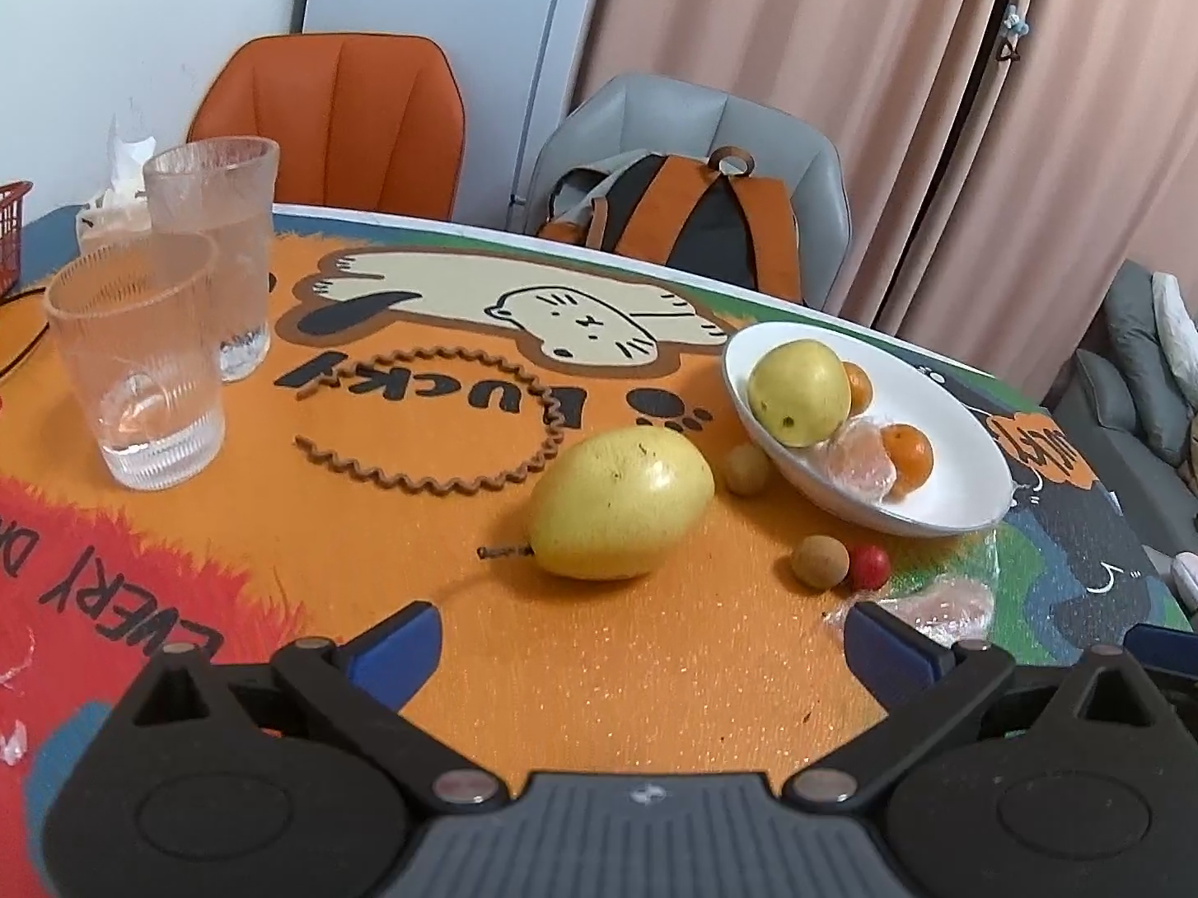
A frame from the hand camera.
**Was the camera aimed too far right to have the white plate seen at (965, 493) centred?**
No

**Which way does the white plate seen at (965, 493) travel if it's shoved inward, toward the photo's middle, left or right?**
Left

